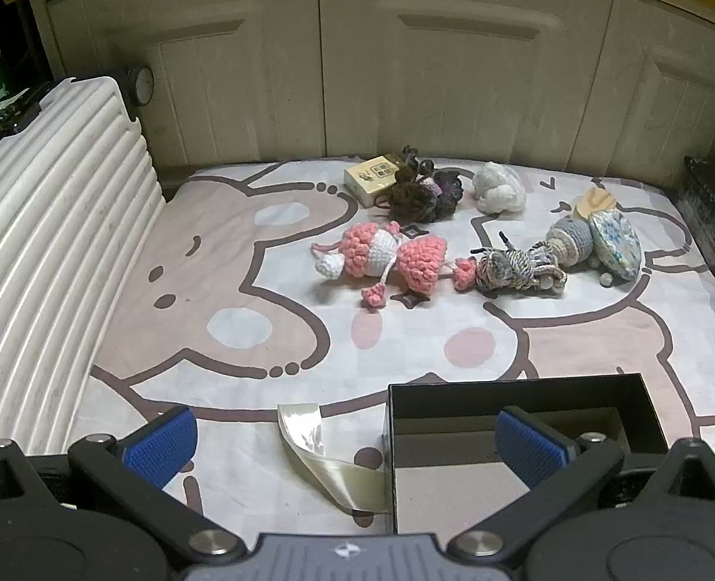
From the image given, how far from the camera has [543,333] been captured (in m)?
0.383

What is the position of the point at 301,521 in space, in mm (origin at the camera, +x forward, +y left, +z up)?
(299, 42, -172)

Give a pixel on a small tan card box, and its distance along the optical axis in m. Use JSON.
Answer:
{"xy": [371, 179], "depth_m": 0.523}

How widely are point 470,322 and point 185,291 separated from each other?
28.8cm

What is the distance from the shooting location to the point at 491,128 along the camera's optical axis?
54.9 cm

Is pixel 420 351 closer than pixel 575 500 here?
No

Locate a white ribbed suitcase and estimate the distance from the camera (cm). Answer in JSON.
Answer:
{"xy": [7, 275], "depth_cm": 30.2}

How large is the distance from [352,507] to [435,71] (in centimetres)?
48.3

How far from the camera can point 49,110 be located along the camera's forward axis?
0.399m

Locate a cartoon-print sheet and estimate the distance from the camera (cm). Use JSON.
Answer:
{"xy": [239, 226], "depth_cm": 50.6}

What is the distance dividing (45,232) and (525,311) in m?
0.467

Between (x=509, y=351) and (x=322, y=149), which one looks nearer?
(x=509, y=351)

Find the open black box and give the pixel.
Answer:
[519,397]

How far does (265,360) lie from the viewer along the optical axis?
387 millimetres

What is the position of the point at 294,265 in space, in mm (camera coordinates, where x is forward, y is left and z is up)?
(460, 65, 26)

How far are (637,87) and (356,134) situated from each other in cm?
39.6

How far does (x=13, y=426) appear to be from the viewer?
0.294 metres

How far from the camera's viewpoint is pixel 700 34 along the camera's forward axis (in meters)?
0.366

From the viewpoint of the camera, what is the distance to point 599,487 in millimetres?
71

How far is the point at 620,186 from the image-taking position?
1.752ft

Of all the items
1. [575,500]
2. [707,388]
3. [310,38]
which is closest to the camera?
[575,500]
